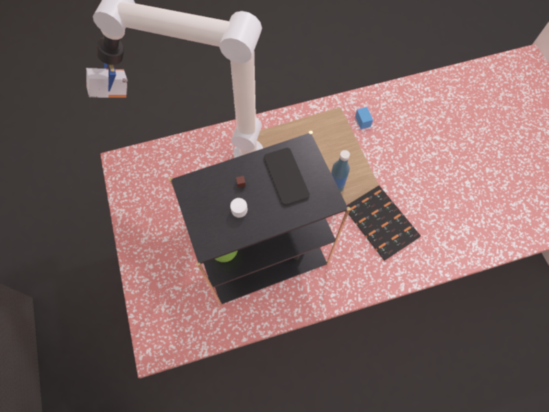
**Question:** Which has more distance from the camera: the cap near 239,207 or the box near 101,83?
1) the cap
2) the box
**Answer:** 2

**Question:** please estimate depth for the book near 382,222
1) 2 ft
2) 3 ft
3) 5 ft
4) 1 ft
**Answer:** 3

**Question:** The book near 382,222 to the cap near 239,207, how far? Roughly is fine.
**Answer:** 2 ft

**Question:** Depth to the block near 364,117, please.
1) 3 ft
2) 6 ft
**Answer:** 2

